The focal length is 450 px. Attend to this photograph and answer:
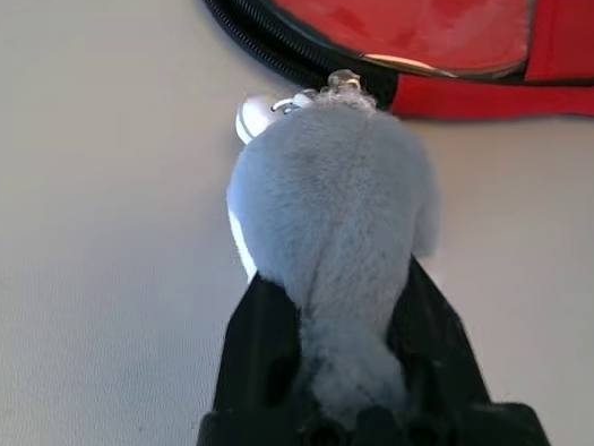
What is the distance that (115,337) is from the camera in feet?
0.44

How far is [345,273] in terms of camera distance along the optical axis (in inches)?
3.41

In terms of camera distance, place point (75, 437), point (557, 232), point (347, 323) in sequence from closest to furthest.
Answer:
point (347, 323) < point (75, 437) < point (557, 232)

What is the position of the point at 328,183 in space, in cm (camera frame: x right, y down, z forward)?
(0.7, -0.8, 9.4)

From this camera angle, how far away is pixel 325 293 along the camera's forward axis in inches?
3.38

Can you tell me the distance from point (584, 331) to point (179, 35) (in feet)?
0.61

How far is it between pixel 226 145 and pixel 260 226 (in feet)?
0.25

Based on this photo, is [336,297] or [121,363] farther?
[121,363]

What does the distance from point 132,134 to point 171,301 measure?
0.06m

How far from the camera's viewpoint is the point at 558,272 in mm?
164

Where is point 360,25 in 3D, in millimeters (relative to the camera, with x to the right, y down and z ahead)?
(25, -79, 179)

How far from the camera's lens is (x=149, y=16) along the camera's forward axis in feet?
0.58

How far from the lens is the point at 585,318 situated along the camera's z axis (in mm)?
159

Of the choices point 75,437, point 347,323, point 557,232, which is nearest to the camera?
point 347,323

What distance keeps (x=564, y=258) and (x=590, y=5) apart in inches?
4.59

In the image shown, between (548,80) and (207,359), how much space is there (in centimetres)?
17.0

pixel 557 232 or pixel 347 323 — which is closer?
pixel 347 323

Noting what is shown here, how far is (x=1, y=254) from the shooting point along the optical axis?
13.5cm

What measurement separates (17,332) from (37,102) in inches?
3.10

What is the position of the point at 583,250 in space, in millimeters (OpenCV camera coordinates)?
(110, 11, 169)

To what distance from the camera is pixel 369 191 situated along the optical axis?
94 millimetres

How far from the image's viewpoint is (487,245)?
0.16 m
